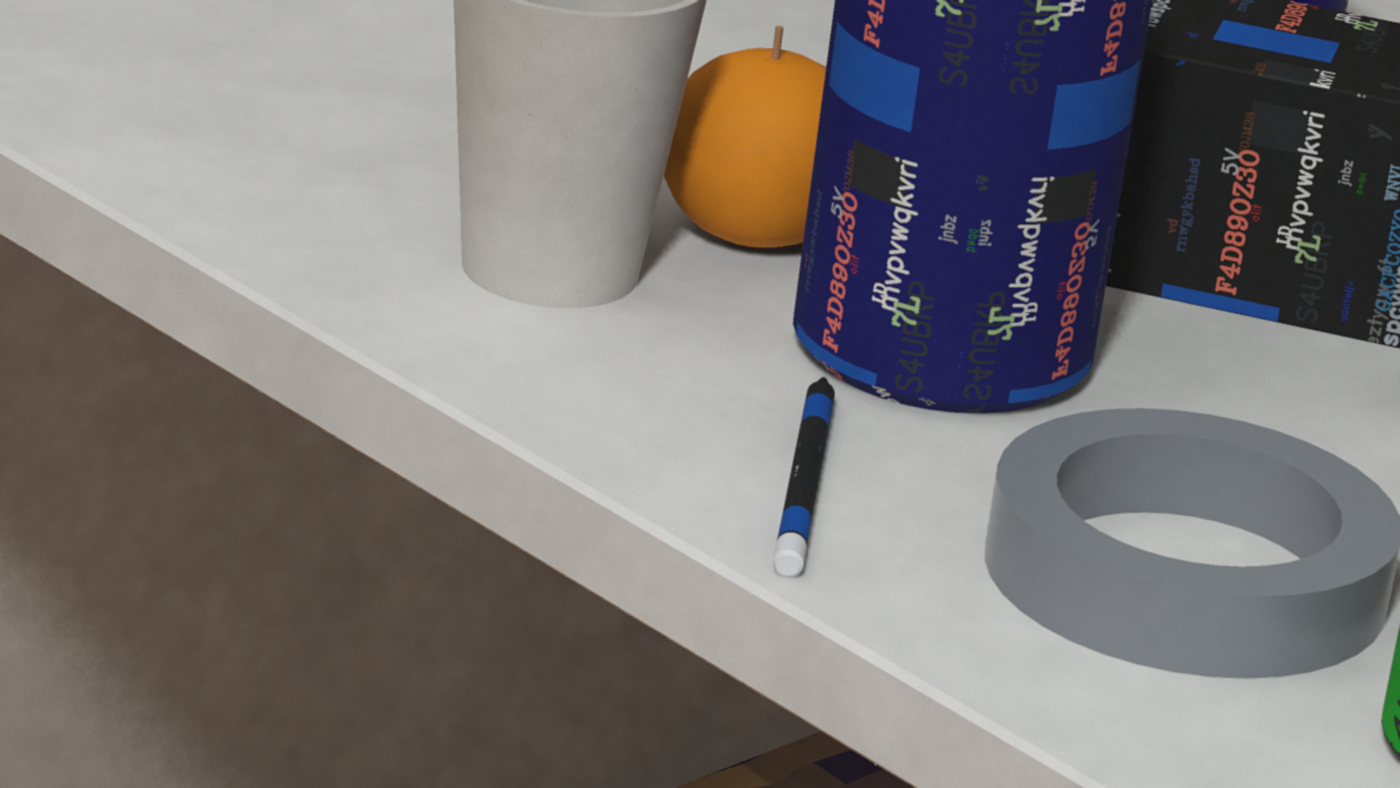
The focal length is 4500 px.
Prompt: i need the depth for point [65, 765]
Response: Approx. 1.98 m.

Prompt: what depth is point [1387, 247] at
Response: Approx. 1.34 m.

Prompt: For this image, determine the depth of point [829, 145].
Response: Approx. 1.26 m.

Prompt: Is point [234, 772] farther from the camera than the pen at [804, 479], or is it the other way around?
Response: Point [234, 772].

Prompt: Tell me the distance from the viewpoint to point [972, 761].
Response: Approx. 1.12 m.

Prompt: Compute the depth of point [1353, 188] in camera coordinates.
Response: Approx. 1.33 m.

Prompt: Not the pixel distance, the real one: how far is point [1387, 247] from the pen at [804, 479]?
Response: Approx. 0.23 m.

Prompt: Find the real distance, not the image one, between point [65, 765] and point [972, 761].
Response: Approx. 0.93 m.

